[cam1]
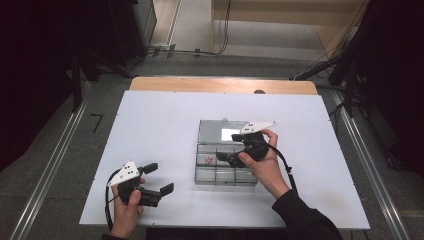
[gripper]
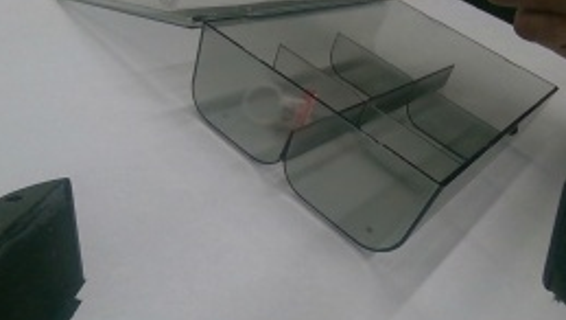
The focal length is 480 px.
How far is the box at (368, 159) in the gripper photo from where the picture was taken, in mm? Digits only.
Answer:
180
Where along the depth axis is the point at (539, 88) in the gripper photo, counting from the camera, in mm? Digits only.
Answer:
299
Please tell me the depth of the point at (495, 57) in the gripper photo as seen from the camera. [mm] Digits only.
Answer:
309
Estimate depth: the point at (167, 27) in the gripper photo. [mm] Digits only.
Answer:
301
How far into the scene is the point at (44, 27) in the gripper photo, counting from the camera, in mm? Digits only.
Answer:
257
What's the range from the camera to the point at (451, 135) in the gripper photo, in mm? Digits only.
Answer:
300
